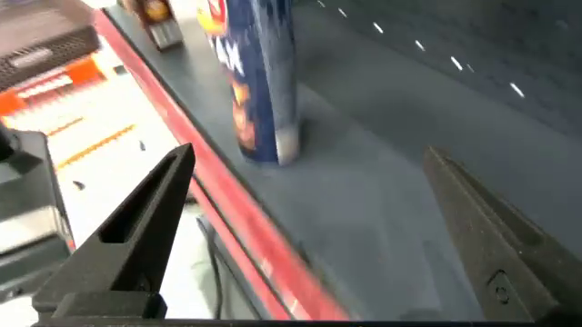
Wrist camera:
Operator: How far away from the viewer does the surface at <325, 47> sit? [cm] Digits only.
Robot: 45.3
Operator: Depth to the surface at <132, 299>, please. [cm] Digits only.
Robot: 6.1
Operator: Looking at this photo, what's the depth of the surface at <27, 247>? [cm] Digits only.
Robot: 36.4
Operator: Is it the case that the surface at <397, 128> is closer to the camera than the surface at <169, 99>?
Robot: yes
